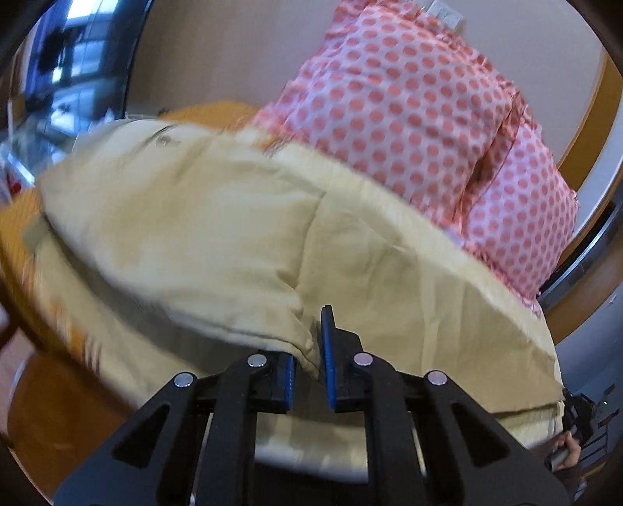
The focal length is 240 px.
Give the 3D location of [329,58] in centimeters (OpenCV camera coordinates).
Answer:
(4.1, -42.1, 39.3)

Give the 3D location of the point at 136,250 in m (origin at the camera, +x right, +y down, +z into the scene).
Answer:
(-0.096, -0.002, 0.107)

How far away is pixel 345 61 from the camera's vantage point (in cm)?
37.0

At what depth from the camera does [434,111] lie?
382 millimetres

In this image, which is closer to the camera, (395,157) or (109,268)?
(109,268)

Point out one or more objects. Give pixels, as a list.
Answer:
- pants (203, 234)

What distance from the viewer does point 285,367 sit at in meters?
0.077

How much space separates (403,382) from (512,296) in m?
0.636

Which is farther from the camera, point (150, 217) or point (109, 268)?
point (150, 217)

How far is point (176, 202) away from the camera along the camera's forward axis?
0.146 meters

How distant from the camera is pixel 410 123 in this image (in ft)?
1.310

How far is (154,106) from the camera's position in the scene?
560 millimetres

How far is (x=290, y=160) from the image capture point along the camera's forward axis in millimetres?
370

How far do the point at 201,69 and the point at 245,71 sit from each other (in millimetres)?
146

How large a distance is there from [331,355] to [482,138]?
577mm

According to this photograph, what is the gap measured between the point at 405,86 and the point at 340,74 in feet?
0.436

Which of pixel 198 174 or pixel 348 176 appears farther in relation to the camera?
pixel 348 176

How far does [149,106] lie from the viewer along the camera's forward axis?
55.8cm
